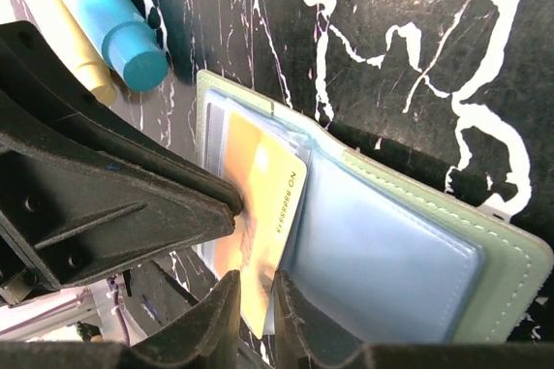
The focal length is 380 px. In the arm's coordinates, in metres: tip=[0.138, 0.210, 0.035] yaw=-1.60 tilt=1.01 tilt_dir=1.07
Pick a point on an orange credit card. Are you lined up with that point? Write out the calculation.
Orange credit card: pixel (266, 172)
Going straight down, the gripper lands at: (300, 262)
Offset right in the picture ≈ -0.011 m
Offset up in the picture ≈ 0.039 m
Picture right, in the arm's axes = (cos(yaw), sin(yaw)) = (cos(-1.60), sin(-1.60)) = (-0.029, -1.000)
Picture up, in the arm's axes = (-sin(yaw), cos(yaw)) = (1.000, -0.029)
Move = offset right × picture right + offset up × picture up = -0.011 × (-0.029, -1.000) + 0.039 × (1.000, -0.029) = (0.039, 0.010) m
New position = tip + move = (0.138, 0.210) + (0.039, 0.010) = (0.177, 0.220) m
Length of the move = √(0.039² + 0.010²) = 0.040 m
Lined up (within 0.02 m)? 0.040 ≥ 0.02, so no
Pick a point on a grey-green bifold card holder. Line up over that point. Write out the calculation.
Grey-green bifold card holder: pixel (396, 259)
Going straight down, the gripper lands at: (300, 262)
Offset right in the picture ≈ 0.049 m
Offset up in the picture ≈ 0.029 m
Picture right, in the arm's axes = (cos(yaw), sin(yaw)) = (cos(-1.60), sin(-1.60)) = (-0.029, -1.000)
Picture up, in the arm's axes = (-sin(yaw), cos(yaw)) = (1.000, -0.029)
Move = offset right × picture right + offset up × picture up = 0.049 × (-0.029, -1.000) + 0.029 × (1.000, -0.029) = (0.028, -0.050) m
New position = tip + move = (0.138, 0.210) + (0.028, -0.050) = (0.166, 0.160) m
Length of the move = √(0.028² + (-0.050)²) = 0.057 m
Lined up before the move (within 0.02 m)? 0.057 ≥ 0.02, so no
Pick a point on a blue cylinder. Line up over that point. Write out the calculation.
Blue cylinder: pixel (109, 19)
Going straight down, the gripper lands at: (300, 262)
Offset right in the picture ≈ -0.123 m
Offset up in the picture ≈ 0.093 m
Picture right, in the arm's axes = (cos(yaw), sin(yaw)) = (cos(-1.60), sin(-1.60)) = (-0.029, -1.000)
Picture up, in the arm's axes = (-sin(yaw), cos(yaw)) = (1.000, -0.029)
Move = offset right × picture right + offset up × picture up = -0.123 × (-0.029, -1.000) + 0.093 × (1.000, -0.029) = (0.097, 0.120) m
New position = tip + move = (0.138, 0.210) + (0.097, 0.120) = (0.235, 0.330) m
Length of the move = √(0.097² + 0.120²) = 0.154 m
Lined up before the move (within 0.02 m)? 0.154 ≥ 0.02, so no
